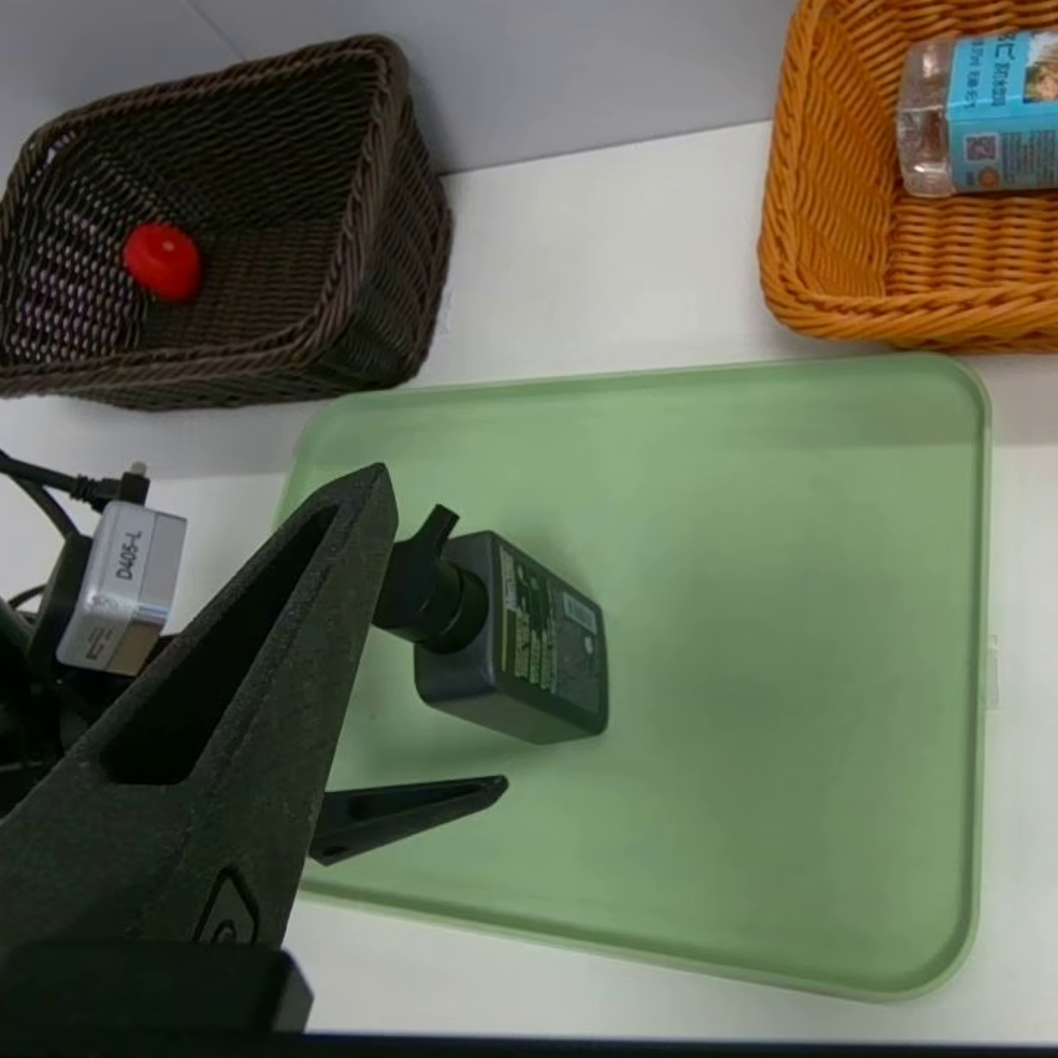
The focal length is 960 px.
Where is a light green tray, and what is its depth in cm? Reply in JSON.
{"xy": [741, 839], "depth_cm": 39.0}
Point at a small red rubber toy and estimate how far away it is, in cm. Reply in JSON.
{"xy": [159, 252], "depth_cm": 61.1}
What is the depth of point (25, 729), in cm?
33.2
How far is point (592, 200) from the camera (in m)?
0.559
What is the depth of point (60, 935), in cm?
6.1
